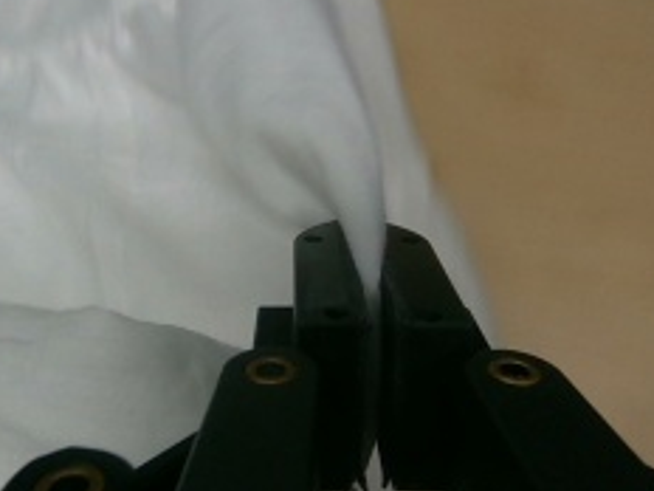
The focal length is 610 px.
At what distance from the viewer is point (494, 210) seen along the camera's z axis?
272mm

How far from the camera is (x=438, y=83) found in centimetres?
32.0

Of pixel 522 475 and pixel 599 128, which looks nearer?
pixel 522 475

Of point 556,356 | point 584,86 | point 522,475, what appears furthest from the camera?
point 584,86

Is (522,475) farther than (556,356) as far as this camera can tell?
No

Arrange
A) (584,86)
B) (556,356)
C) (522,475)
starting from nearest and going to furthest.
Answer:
(522,475) < (556,356) < (584,86)

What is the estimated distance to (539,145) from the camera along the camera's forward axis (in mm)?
299

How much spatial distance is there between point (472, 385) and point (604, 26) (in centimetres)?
35.7

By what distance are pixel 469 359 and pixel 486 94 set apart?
265mm

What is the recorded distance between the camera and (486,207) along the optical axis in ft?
0.894

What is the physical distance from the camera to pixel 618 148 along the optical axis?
30.3 centimetres

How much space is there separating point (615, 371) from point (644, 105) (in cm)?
16.0

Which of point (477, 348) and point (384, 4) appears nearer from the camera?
point (477, 348)

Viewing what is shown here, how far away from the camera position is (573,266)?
25.9 cm

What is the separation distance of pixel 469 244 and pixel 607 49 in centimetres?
17.2

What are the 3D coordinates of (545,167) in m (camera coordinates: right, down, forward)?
(0.101, -0.036, 0.291)

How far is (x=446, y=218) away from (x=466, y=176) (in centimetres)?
3.0

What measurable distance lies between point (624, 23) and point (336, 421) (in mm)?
368

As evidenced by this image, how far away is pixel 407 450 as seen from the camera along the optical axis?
0.263 feet

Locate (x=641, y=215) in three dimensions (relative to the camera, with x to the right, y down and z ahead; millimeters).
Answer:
(140, -13, 280)

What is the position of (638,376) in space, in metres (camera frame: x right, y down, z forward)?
(0.116, 0.049, 0.233)

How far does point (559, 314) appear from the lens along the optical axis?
9.64 inches

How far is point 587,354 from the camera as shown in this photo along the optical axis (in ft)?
0.776
